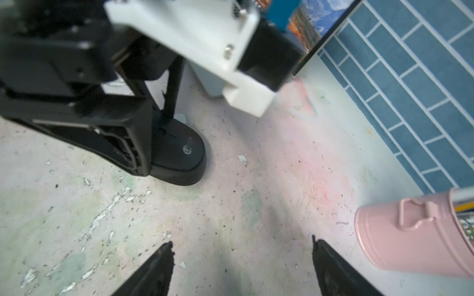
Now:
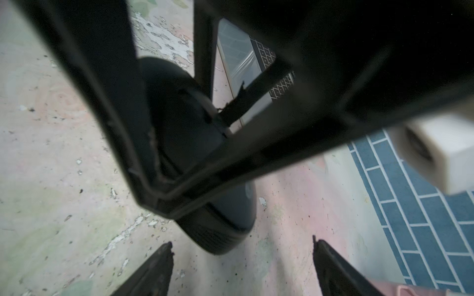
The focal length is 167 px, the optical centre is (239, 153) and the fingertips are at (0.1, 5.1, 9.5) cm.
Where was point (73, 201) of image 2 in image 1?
[52, 195]
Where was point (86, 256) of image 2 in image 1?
[74, 235]
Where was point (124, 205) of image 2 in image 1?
[99, 189]
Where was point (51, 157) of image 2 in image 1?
[22, 164]
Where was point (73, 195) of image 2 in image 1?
[50, 191]
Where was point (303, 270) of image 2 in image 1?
[299, 211]
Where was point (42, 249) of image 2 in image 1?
[34, 236]
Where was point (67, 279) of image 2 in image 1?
[62, 255]
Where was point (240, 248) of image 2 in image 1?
[225, 203]
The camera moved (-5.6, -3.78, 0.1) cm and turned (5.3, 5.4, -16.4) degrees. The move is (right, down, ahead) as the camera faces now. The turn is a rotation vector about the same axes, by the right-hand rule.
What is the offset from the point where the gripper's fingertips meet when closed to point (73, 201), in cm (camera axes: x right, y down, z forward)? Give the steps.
In image 1: (52, 195)
Lens distortion: small
Corrected for the turn = (52, 195) rotated by (-5.3, -5.4, 16.4) degrees = (2, 153)
Shift in x = 2 − 73 = -71 px
Pixels from centre = 2 − 239 = -237 px
Depth = (focal length × move right − pixels from centre × move ahead) ÷ shift = (167 × (-5.6) − (-237) × 0.1) ÷ (-71) = (-935.2 − (-23.7)) ÷ (-71) = -911.5 ÷ (-71) = 12.8 cm
Right of the camera ≈ -12.8 cm
Down from the camera ≈ 3.5 cm
From the fingertips = (right, down, depth) − fingertips = (-12.8, 3.5, 12.8) − (0.1, 5.1, 9.5) = (-12.9, -1.6, 3.3) cm
Between the fingers? no
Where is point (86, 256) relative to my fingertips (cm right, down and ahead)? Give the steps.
In image 1: (74, 235)
Lens distortion: small
Corrected for the turn = (74, 235) rotated by (-5.3, -5.4, 16.4) degrees = (9, 204)
Shift in x = 9 − 86 = -77 px
Pixels from centre = 9 − 239 = -230 px
Depth = (focal length × move right − pixels from centre × move ahead) ÷ shift = (167 × (-5.6) − (-230) × 0.1) ÷ (-77) = (-935.2 − (-23)) ÷ (-77) = -912.2 ÷ (-77) = 11.8 cm
Right of the camera ≈ -10.9 cm
Down from the camera ≈ 6.9 cm
From the fingertips = (right, down, depth) − fingertips = (-10.9, 6.9, 11.8) − (0.1, 5.1, 9.5) = (-11.0, 1.8, 2.3) cm
Between the fingers? no
